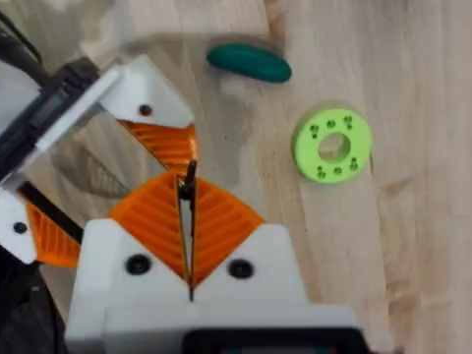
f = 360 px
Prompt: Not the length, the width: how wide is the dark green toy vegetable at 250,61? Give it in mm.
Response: ~31 millimeters.

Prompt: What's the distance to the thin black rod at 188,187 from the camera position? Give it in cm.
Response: ~18.2 centimeters.

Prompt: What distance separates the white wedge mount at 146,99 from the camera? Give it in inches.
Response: ~9.1 inches.

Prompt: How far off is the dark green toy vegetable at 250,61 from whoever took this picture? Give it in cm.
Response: ~36.7 centimeters.

